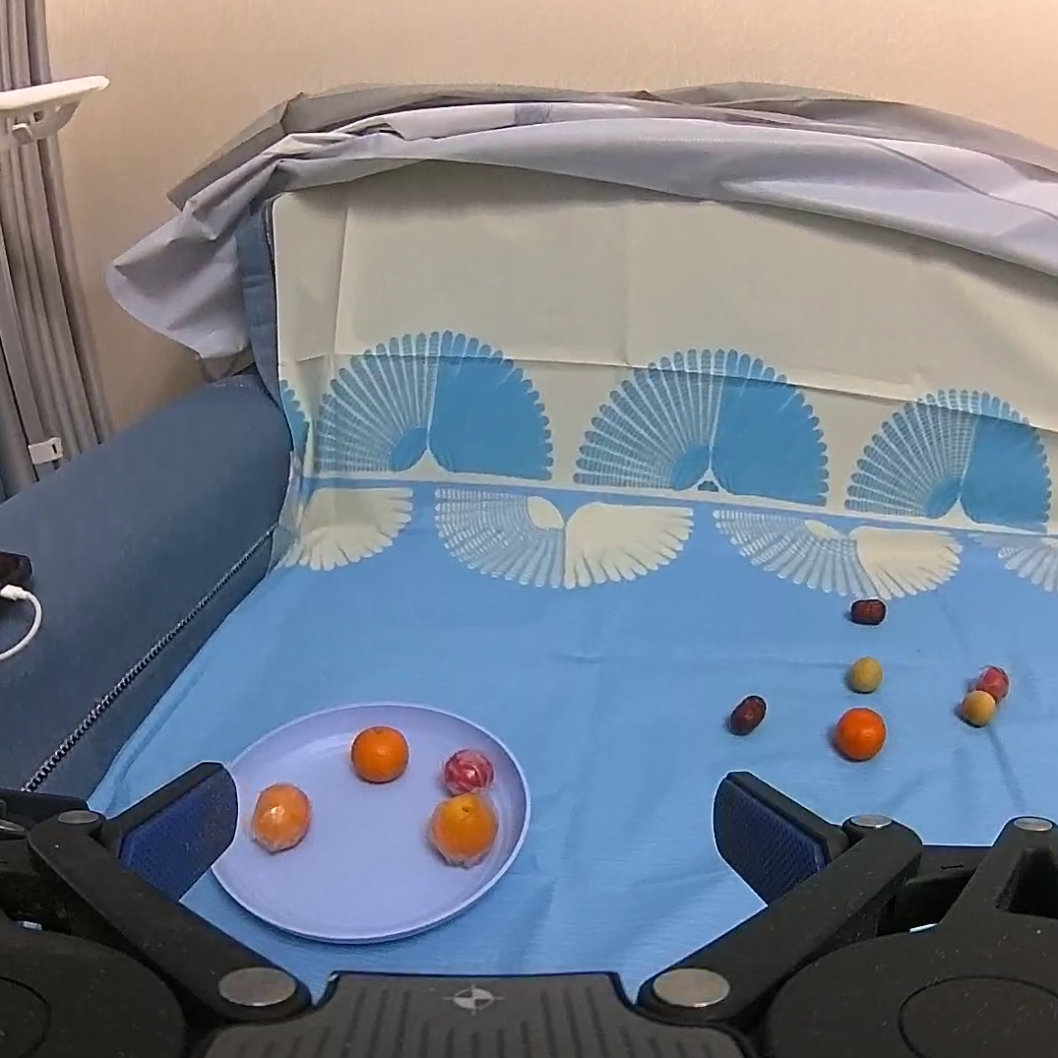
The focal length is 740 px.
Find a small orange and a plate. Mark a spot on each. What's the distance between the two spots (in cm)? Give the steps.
Small orange: at (463, 827), depth ≈ 40.2 cm
Plate: at (364, 876), depth ≈ 40.5 cm
Gap in the image plane ≈ 6.6 cm
Depth gap = 40.5 - 40.2 = 0.3 cm
Total distance = √(gap in the image plane² + depth gap²) = √(6.6² + 0.3²) = 6.6 cm
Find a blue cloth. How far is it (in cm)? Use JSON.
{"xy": [593, 680], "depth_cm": 56.2}
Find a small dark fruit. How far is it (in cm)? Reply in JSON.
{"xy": [747, 715], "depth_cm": 48.7}
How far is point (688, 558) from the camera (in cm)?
69.8
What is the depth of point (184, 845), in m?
0.107
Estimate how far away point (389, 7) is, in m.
0.730
